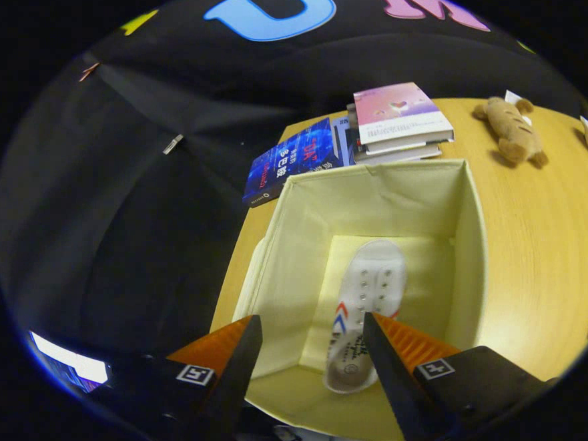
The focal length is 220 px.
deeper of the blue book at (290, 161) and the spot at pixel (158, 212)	spot at pixel (158, 212)
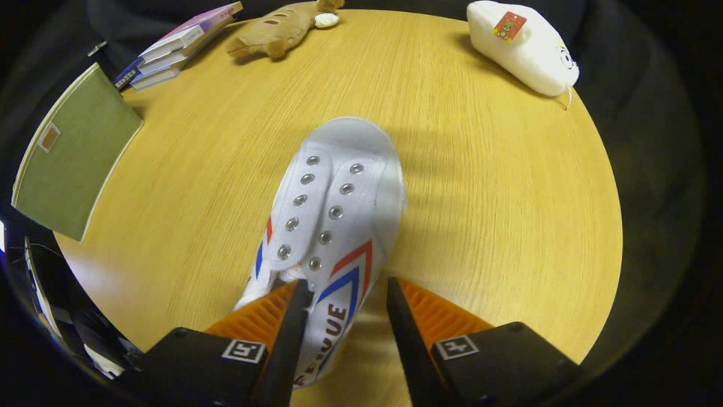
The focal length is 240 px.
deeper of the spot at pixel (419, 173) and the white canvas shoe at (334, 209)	spot at pixel (419, 173)
